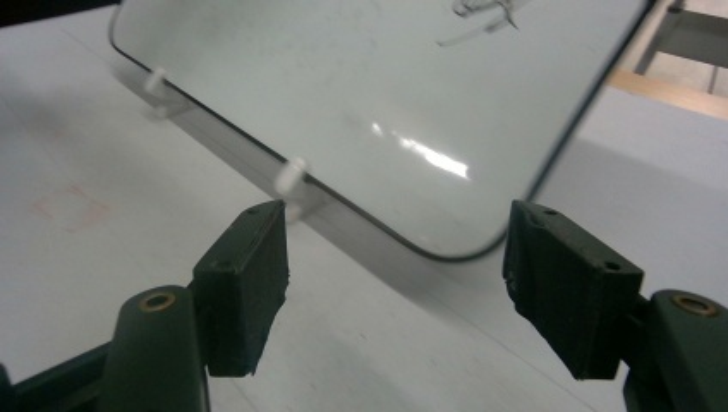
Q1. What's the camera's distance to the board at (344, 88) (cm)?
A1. approx. 21.0 cm

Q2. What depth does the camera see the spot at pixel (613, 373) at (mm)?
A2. approx. 73 mm

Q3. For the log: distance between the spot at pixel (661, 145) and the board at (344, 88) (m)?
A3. approx. 0.253 m

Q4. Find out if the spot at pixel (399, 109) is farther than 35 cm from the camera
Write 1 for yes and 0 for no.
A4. 0

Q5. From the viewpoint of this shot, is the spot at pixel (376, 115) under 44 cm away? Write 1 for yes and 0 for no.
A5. 1

